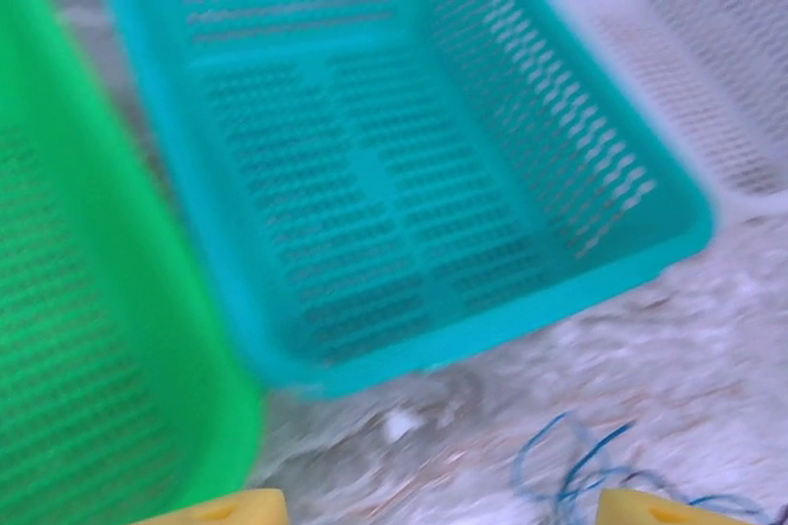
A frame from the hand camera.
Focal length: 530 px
Q: With columns numbered from the right edge, is the column shift that would bring the green basket seen at column 131, row 410 to the centre positive or negative?
A: Negative
Q: If the green basket seen at column 131, row 410 were pushed to the left in the image, would it end up nearer the photo's centre?
A: No
